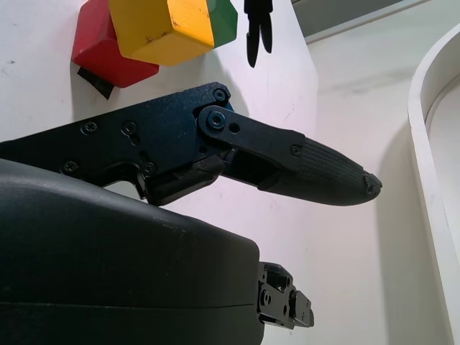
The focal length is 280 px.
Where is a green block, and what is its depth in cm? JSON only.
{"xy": [223, 12], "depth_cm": 33.7}
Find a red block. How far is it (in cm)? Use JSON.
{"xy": [96, 52], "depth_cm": 20.2}
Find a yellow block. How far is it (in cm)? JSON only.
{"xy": [167, 32], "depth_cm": 17.3}
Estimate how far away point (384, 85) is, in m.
0.797
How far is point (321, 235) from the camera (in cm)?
67.6
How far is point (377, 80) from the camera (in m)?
0.808
